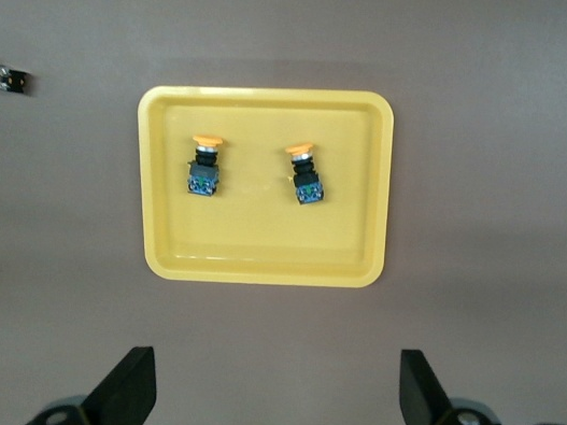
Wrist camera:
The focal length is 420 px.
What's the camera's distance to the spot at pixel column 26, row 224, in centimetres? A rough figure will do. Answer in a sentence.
Relative to the camera, the spot at pixel column 26, row 224 sits at a depth of 64 centimeters.
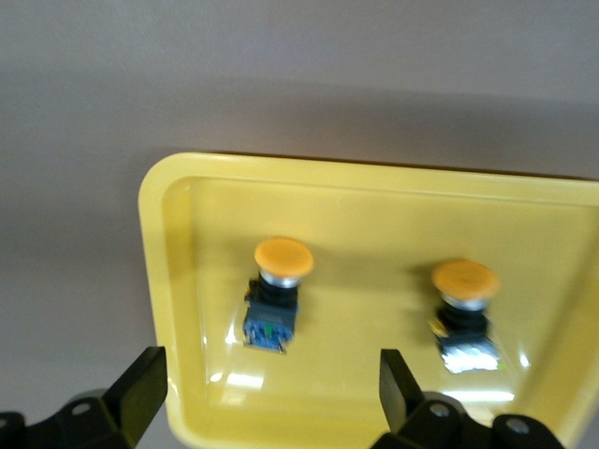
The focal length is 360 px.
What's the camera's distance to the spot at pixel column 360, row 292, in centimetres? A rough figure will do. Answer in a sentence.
Relative to the camera, the spot at pixel column 360, row 292 sits at a depth of 28 centimeters.
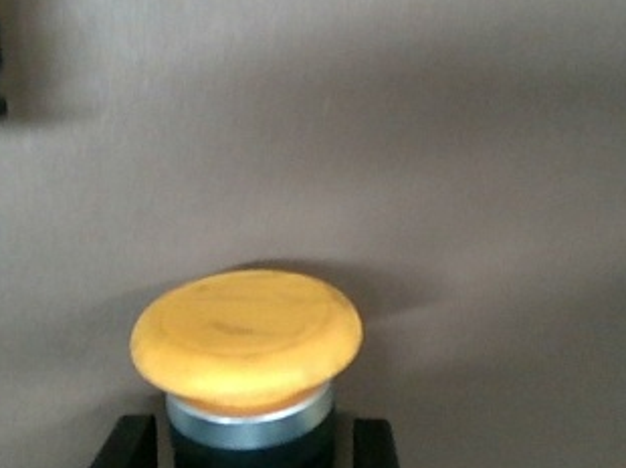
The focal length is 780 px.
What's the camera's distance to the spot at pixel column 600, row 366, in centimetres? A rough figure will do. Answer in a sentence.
Relative to the camera, the spot at pixel column 600, row 366 sits at a depth of 16 centimeters.
